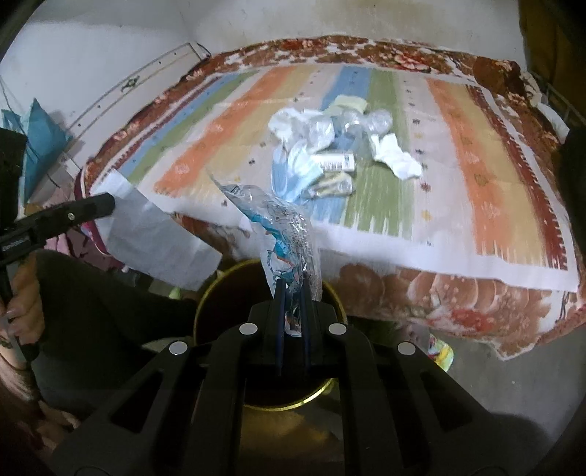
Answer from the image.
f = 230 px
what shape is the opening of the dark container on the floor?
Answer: round
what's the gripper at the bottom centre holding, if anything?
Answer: It's holding a crumpled whitish piece with some blue on it, like a plastic wrapper.
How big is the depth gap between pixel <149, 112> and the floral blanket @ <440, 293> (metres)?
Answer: 0.571 m.
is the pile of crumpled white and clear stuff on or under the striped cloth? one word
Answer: on
